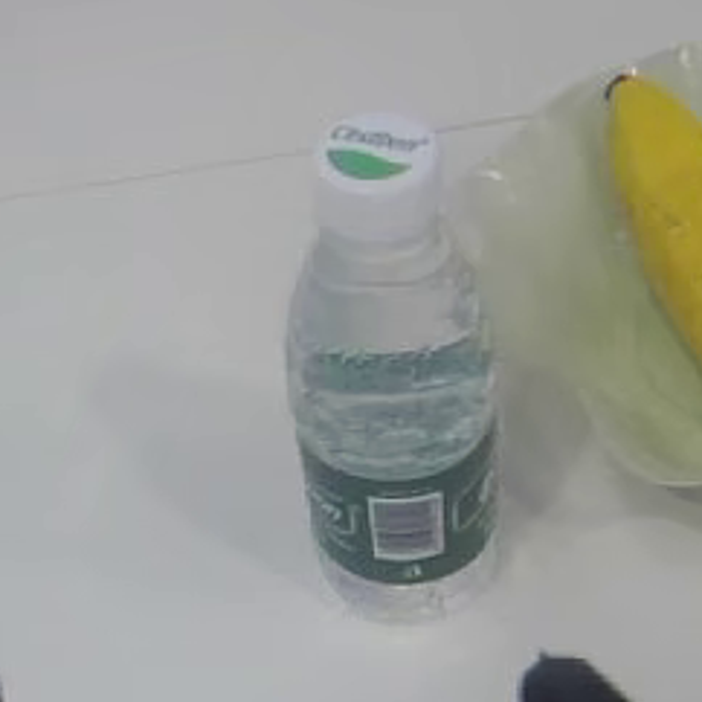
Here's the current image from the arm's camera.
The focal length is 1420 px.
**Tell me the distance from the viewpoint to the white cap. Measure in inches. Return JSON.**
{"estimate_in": 13.0}

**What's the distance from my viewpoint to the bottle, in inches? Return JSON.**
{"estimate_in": 14.4}

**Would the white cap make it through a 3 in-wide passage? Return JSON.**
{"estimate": true}

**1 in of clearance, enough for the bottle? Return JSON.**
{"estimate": false}

